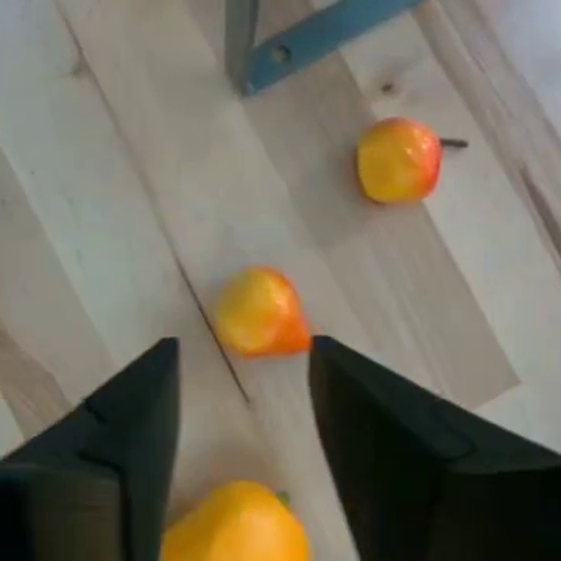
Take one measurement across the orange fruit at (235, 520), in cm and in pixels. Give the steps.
Physical size ≈ 4.2 cm
Endpoints: (176, 520), (298, 520)
Size in the image = 298 - 176 = 122 px
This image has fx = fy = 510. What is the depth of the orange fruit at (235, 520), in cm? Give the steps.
Depth = focal length × physical size / size in the image = 510 × 4.2 / 122 = 17.6 cm
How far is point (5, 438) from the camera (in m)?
0.193
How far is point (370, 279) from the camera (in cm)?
19.3
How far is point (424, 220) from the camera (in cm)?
19.3
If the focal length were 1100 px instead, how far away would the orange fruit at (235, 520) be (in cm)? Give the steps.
Depth = focal length × physical size / size in the image = 1100 × 4.2 / 122 = 37.9 cm
